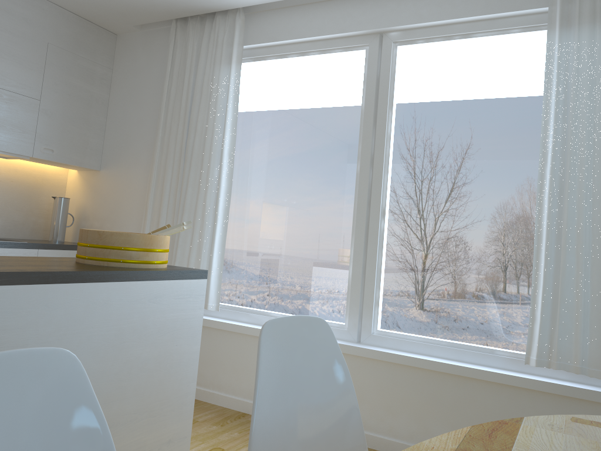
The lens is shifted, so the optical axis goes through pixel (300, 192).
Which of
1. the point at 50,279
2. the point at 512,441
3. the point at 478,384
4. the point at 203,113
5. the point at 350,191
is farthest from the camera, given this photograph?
the point at 203,113

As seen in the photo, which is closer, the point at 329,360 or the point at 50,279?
the point at 329,360

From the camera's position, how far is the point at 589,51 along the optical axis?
257cm

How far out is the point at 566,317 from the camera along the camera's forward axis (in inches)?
96.3

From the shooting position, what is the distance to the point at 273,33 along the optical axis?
11.8ft

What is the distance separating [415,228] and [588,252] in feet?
3.00

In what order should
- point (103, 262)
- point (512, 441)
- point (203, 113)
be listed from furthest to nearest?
1. point (203, 113)
2. point (103, 262)
3. point (512, 441)

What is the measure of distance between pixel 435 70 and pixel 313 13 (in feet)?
3.03

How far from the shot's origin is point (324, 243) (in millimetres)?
3312

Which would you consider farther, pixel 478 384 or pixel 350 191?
pixel 350 191

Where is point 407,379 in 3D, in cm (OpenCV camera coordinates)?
(59, 103, 287)

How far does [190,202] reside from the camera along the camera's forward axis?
11.9 feet

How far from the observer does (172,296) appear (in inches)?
83.9

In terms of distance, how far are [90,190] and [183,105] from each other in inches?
45.7

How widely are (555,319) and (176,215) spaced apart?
246 cm

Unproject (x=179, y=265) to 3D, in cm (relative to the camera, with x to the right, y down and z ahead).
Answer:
(-83, 50, 356)

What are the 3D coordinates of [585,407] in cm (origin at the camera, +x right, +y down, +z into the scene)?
(135, 102, 246)

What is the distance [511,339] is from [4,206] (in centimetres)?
363

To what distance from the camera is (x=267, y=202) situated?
355cm

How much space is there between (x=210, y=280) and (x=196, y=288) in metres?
1.21

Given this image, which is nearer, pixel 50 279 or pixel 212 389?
pixel 50 279

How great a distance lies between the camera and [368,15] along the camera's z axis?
3264 millimetres

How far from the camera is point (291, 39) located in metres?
3.52
